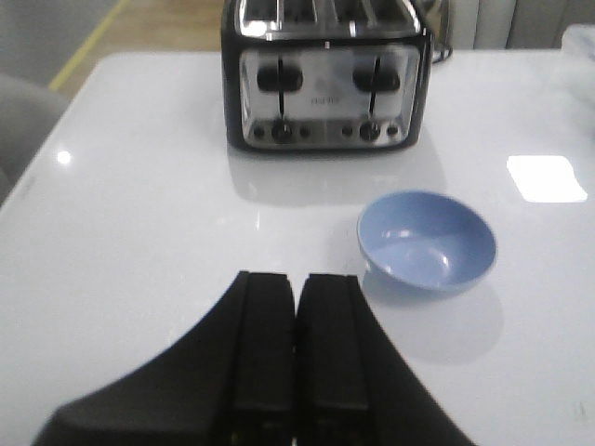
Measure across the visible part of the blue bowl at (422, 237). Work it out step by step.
Actual size: about 13.4 cm
Opposite edges: (357, 227), (494, 255)
Size in pixels = sqrt((494 - 357)^2 + (255 - 227)^2) = 140 px
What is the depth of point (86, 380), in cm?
40.3
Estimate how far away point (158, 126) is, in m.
0.695
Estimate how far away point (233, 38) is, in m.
0.528
